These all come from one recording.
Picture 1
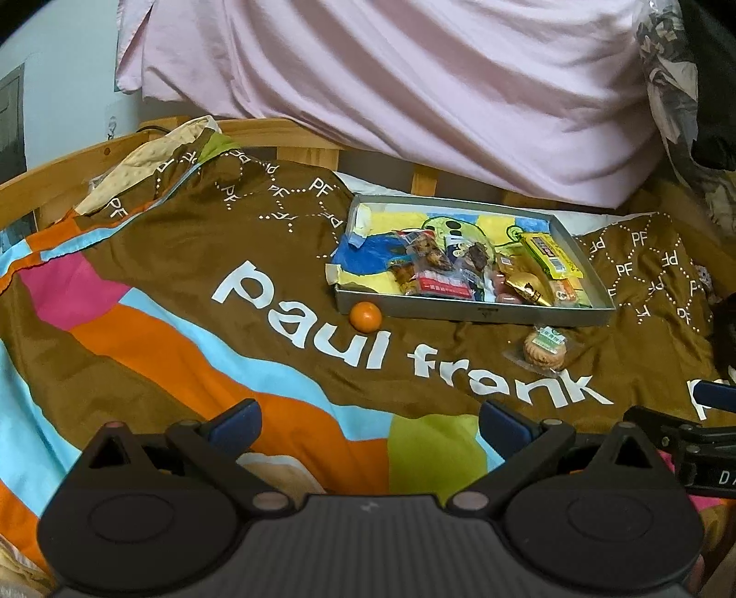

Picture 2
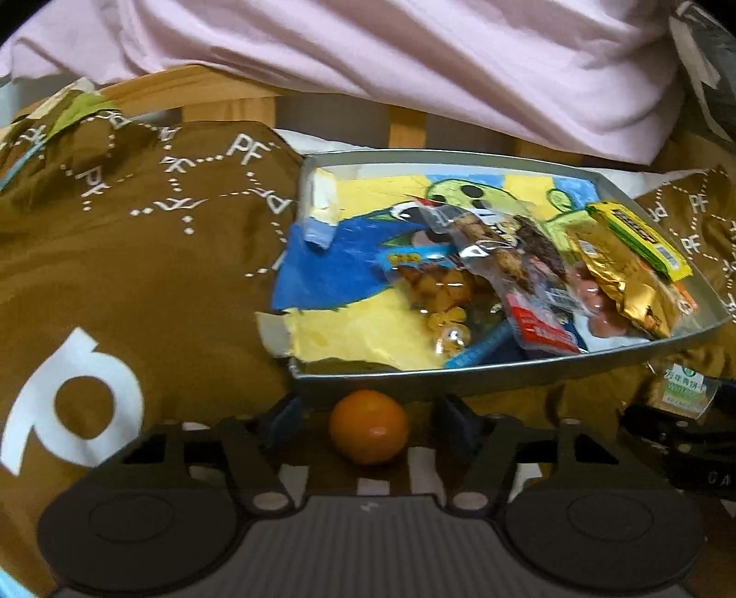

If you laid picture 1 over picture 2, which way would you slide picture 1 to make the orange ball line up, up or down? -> down
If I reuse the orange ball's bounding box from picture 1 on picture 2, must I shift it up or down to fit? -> down
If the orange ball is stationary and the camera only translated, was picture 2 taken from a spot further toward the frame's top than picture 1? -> yes
